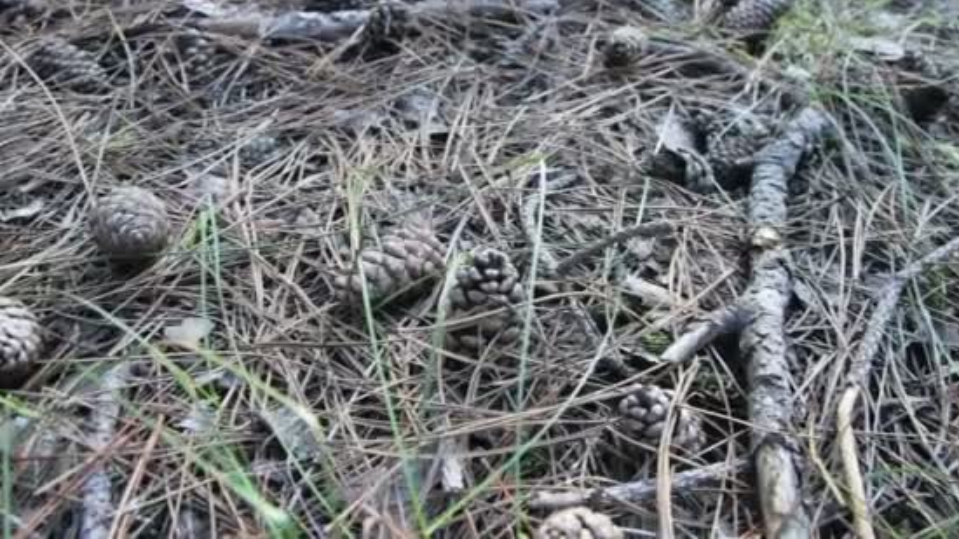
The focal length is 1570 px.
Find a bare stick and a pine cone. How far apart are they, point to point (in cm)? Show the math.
Bare stick: at (429, 7), depth ≈ 123.5 cm
Pine cone: at (394, 267), depth ≈ 95.5 cm
Offset in the image plane ≈ 19.9 cm
Depth offset = 123.5 - 95.5 = 28.0 cm
Total distance = sqrt(offset in the image plane^2 + depth offset^2) = sqrt(19.9^2 + 28.0^2) = 34.4 cm
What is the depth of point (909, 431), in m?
0.924
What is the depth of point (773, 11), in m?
1.249
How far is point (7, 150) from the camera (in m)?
1.066
